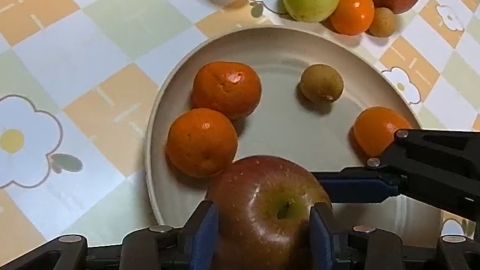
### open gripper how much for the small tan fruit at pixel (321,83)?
about 3 centimetres

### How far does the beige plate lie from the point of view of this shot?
about 27 centimetres

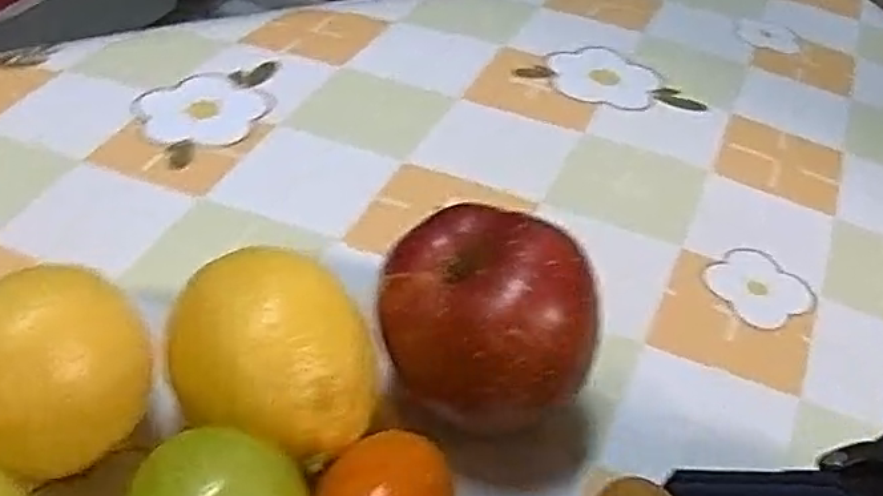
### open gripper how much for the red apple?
about 6 centimetres

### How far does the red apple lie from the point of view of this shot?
about 25 centimetres

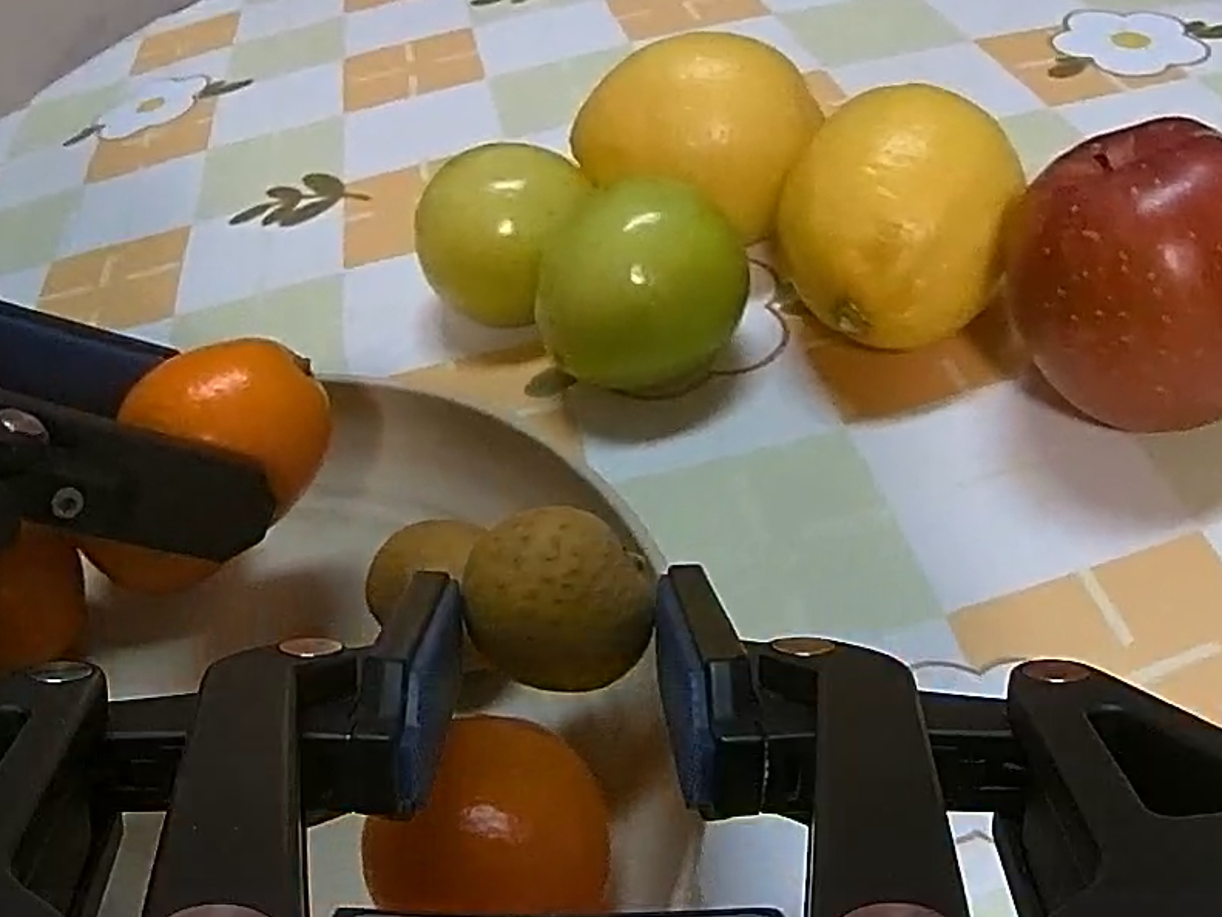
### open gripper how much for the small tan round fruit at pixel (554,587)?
about 3 centimetres

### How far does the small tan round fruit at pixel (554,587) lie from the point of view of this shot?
about 15 centimetres

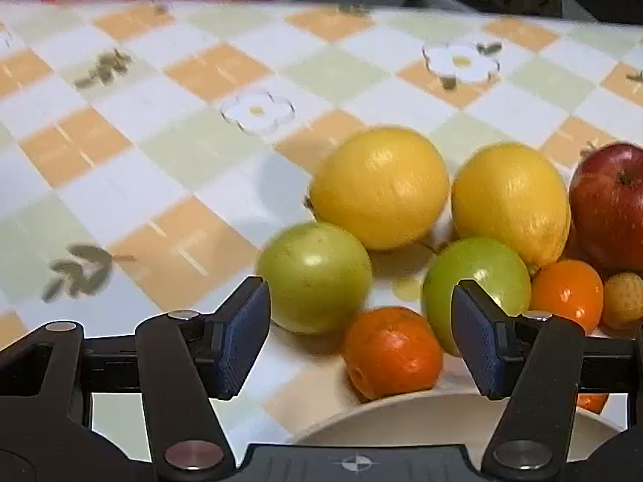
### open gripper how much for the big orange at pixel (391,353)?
about 4 centimetres

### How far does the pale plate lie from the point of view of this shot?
about 18 centimetres

